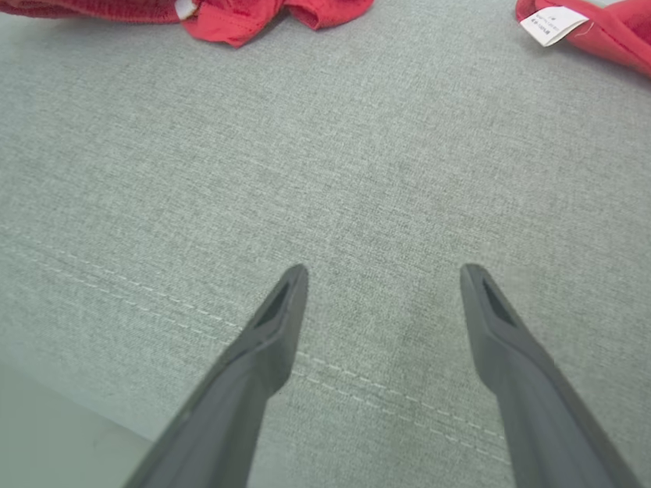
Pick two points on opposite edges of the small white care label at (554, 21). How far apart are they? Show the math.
Actual span ≈ 2.9 cm
Edges: (532, 35), (573, 10)
Span in the image = √((573 - 532)² + (35 - 10)²) = 48 px
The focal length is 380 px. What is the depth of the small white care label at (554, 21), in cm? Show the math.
Distance = focal length · actual span / span in the image = 380 · 2.9 / 48 = 23.0 cm
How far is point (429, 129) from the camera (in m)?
0.195
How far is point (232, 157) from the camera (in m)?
0.178
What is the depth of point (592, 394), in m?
0.147
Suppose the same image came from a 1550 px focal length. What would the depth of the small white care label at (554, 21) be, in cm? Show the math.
Distance = focal length · actual span / span in the image = 1550 · 2.9 / 48 = 93.6 cm
